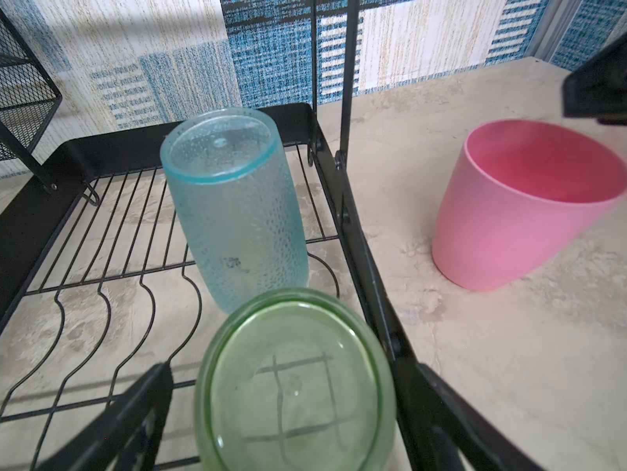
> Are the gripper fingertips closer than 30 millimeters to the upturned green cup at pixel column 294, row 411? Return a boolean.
True
